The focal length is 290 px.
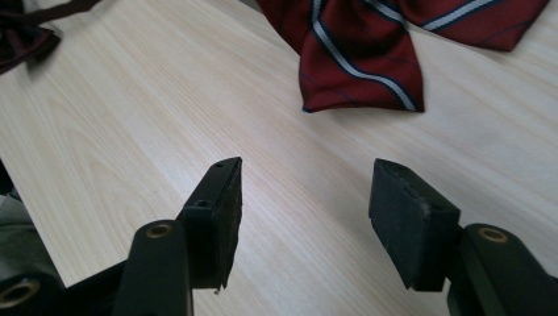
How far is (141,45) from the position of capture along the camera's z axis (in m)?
0.220

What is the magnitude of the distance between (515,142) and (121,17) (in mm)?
281

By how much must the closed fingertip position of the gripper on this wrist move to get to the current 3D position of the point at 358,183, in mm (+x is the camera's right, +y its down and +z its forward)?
(32, 7, 33)

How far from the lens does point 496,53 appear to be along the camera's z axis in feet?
0.443

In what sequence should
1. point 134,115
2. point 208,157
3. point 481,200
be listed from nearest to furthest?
1. point 481,200
2. point 208,157
3. point 134,115

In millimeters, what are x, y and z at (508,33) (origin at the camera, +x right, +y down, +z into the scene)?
(105, -57, 129)

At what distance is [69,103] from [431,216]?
276mm

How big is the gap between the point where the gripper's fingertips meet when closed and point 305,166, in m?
0.044

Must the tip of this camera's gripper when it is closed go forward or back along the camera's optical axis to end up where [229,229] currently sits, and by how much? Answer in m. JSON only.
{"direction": "back", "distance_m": 0.029}

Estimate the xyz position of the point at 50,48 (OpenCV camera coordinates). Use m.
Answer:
(-0.206, -0.099, 0.257)

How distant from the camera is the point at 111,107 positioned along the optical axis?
0.714 ft

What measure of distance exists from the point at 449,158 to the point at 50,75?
316 millimetres

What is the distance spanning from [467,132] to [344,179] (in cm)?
6.1

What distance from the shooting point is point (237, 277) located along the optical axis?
0.514ft

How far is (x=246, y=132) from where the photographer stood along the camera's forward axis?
0.568ft

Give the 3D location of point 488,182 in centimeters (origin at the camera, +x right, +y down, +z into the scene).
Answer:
(9.3, 1.1, 12.6)

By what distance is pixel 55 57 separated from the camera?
256mm

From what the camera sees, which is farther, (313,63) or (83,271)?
(83,271)

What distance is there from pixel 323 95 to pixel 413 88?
0.044 m

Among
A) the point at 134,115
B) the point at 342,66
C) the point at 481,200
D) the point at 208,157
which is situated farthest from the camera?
the point at 134,115

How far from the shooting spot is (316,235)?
147 mm

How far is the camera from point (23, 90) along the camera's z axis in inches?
10.34

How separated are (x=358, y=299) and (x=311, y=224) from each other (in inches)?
1.61

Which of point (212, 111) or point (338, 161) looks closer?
point (338, 161)

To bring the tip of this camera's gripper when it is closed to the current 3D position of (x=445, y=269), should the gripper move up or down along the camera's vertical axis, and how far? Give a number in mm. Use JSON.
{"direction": "down", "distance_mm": 21}

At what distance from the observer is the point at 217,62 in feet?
0.628

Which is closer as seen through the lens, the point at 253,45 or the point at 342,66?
the point at 342,66
